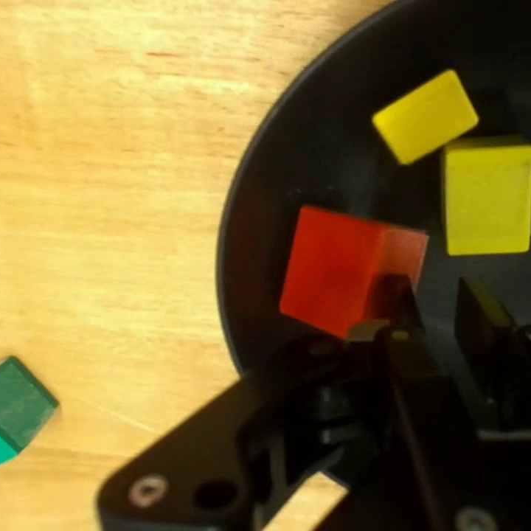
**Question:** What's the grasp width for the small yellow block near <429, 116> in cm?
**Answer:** approximately 2.0 cm

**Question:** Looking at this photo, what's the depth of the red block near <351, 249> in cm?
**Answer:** approximately 15.9 cm

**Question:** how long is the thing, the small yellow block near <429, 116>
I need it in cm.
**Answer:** approximately 2.7 cm

